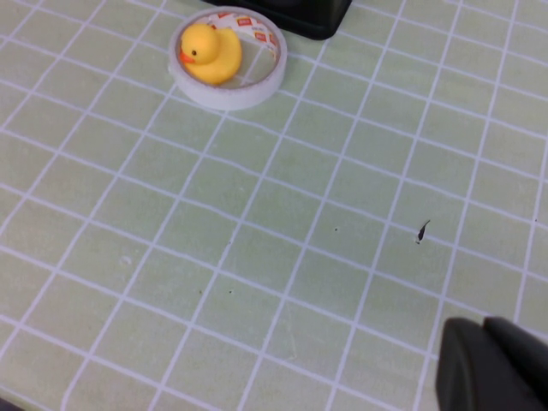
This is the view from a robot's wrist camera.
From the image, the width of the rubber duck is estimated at 5 cm.
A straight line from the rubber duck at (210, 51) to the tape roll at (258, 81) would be 4 cm long.
